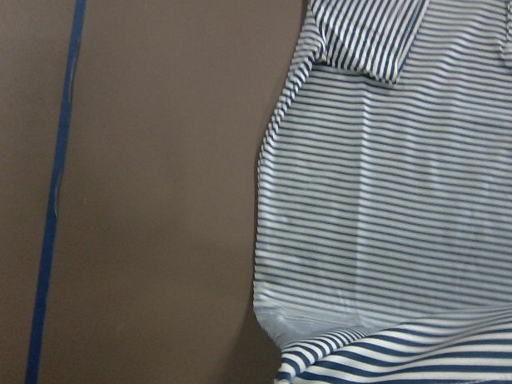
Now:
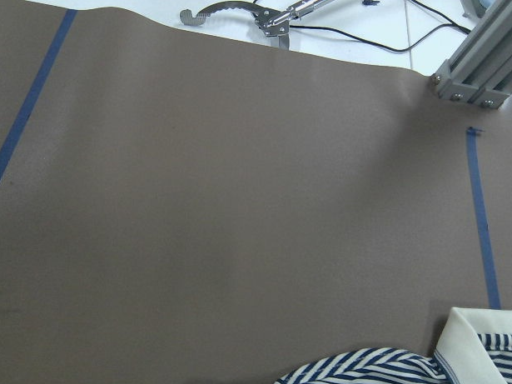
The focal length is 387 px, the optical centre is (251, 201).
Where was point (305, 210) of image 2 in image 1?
out of view
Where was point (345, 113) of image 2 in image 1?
out of view
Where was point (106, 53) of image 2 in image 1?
out of view
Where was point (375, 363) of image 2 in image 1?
out of view
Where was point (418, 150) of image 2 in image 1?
out of view
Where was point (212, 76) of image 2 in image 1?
out of view
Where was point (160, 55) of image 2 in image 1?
out of view
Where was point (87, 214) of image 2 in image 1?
out of view
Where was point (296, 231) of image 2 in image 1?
out of view
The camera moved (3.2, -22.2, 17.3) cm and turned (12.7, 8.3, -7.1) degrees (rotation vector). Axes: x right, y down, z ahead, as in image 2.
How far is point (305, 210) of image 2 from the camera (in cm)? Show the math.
In image 1: out of view, so can't triangulate
Depth: about 31.6 cm
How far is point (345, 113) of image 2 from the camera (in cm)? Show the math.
In image 1: out of view, so can't triangulate
Depth: about 36.6 cm
